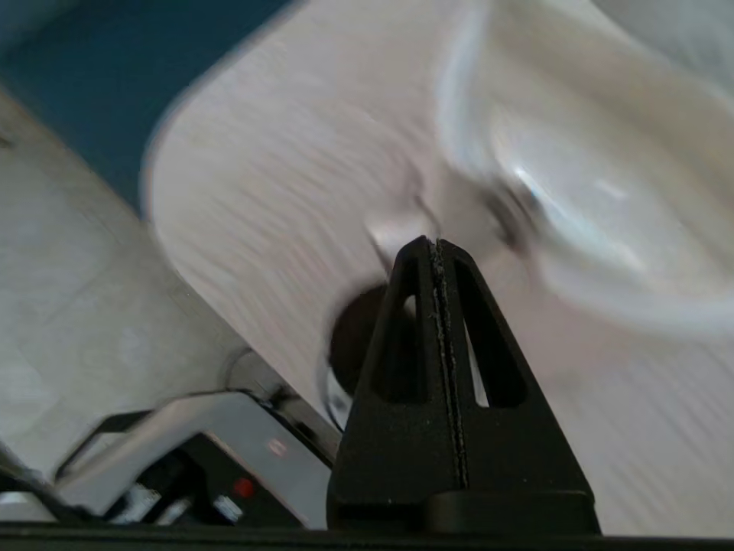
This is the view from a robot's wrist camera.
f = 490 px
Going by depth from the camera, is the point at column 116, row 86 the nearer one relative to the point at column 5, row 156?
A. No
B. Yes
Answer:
B
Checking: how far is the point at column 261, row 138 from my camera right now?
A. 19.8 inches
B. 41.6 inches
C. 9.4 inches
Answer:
A
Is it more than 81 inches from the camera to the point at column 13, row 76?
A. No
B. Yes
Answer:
A
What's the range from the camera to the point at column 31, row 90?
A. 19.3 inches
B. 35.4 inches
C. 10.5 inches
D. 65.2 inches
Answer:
B
